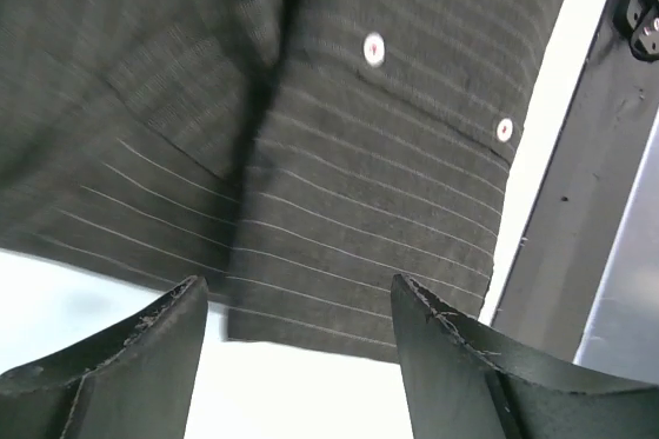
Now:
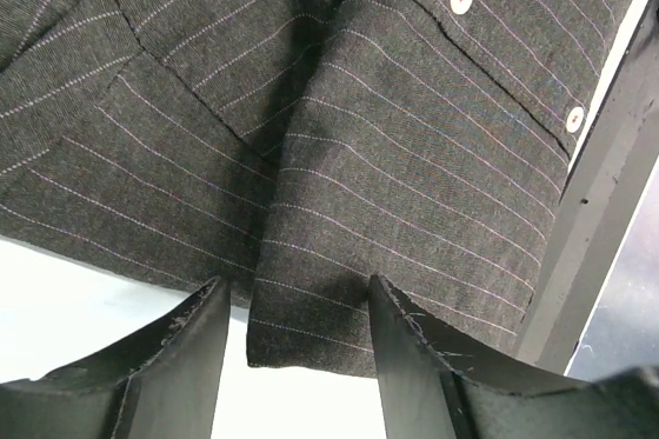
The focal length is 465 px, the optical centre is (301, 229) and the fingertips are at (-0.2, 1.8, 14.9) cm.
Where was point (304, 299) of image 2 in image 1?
[265, 290]
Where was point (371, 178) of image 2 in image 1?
[315, 195]
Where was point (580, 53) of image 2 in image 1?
[499, 75]
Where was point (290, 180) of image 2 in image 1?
[247, 202]
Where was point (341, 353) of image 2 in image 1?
[300, 331]
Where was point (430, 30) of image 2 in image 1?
[350, 78]
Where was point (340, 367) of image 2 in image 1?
[300, 343]
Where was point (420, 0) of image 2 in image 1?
[338, 57]
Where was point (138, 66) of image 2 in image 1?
[132, 131]
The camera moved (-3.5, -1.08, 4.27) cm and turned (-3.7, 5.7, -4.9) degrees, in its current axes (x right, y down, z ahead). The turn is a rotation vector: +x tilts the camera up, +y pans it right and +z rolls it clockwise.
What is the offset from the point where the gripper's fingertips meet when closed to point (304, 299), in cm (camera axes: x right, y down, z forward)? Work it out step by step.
Match in image 1: (265, 290)
Lens distortion: small
Without the rotation = (265, 290) rotated by (3.7, -5.7, 4.9) degrees = (214, 255)
Shift in x = 214 - 304 = -90 px
Pixels from centre = 214 - 301 = -87 px
Depth = (focal length · move right - pixels from centre · move ahead) / shift = (465 · (-3.5) - (-87) · 4.27) / (-90) = (-1627.5 - (-371.49)) / (-90) = -1256.01 / (-90) = 14.0 cm
Right of the camera = (x - centre x) · depth / focal length = (304 - 301) · 14.0 / 465 = 0.1 cm
Down from the camera = (y - centre y) · depth / focal length = (299 - 229) · 14.0 / 465 = 2.1 cm
Offset = (right, down, depth) - fingertips = (0.1, 2.1, 14.0) - (-0.2, 1.8, 14.9) = (0.3, 0.3, -0.9) cm
If I closed now, would that point be between the fingertips? yes
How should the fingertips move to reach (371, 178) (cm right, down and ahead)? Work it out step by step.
Match in image 1: (315, 195)
Lens distortion: small
Without the rotation = (315, 195) rotated by (3.7, -5.7, 4.9) degrees = (273, 164)
Shift in x = 273 - 371 = -98 px
Pixels from centre = 273 - 301 = -28 px
Depth = (focal length · move right - pixels from centre · move ahead) / shift = (465 · (-3.5) - (-28) · 4.27) / (-98) = (-1627.5 - (-119.56)) / (-98) = -1507.94 / (-98) = 15.4 cm
Right of the camera = (x - centre x) · depth / focal length = (371 - 301) · 15.4 / 465 = 2.3 cm
Down from the camera = (y - centre y) · depth / focal length = (178 - 229) · 15.4 / 465 = -1.7 cm
Offset = (right, down, depth) - fingertips = (2.3, -1.7, 15.4) - (-0.2, 1.8, 14.9) = (2.5, -3.5, 0.5) cm
If I closed now, would that point be between the fingertips? no
